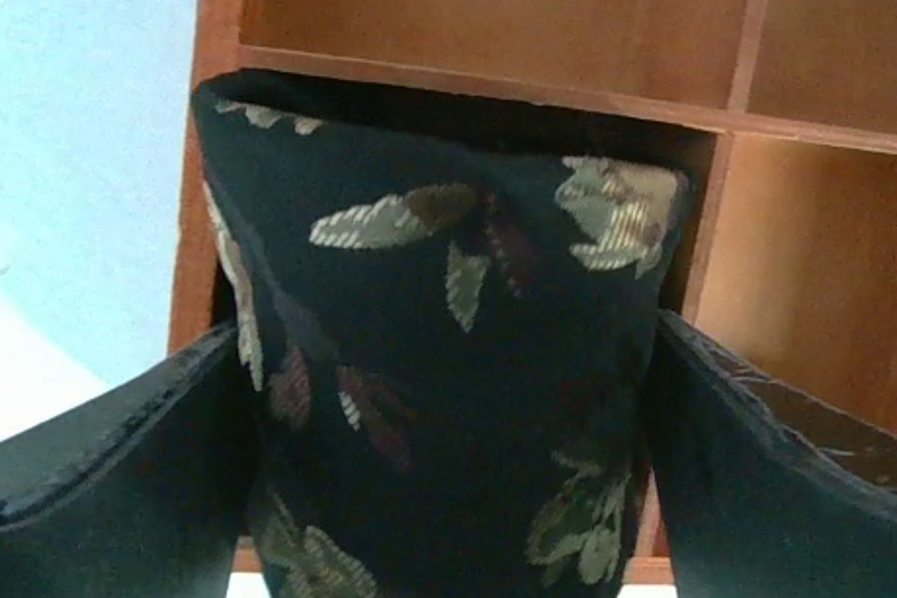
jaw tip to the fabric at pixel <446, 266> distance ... 5.6 centimeters
